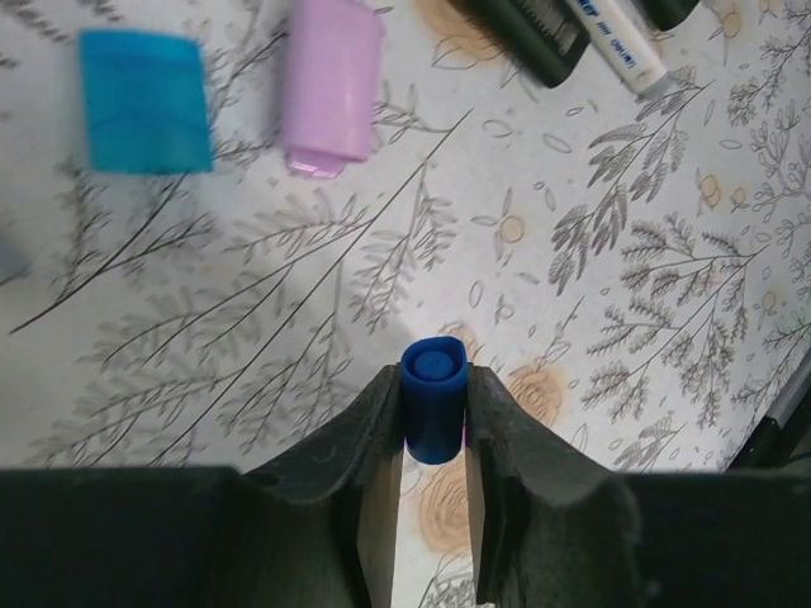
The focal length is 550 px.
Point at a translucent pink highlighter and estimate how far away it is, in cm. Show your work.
Position in the image: (336, 28)
Endpoints: (286, 83), (375, 92)
Apparent size = √((375 − 286)² + (92 − 83)²) = 89 px
True size ≈ 2.3 cm
Depth = focal length × true size ÷ apparent size = 550 × 2.3 ÷ 89 = 14.2 cm
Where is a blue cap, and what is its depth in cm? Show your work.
Position in the image: (142, 69)
Endpoints: (140, 31), (151, 174)
Apparent size = √((151 − 140)² + (174 − 31)²) = 143 px
True size ≈ 3.2 cm
Depth = focal length × true size ÷ apparent size = 550 × 3.2 ÷ 143 = 12.3 cm
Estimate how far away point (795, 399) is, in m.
0.274
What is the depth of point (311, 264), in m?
0.159
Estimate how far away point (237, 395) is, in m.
0.155
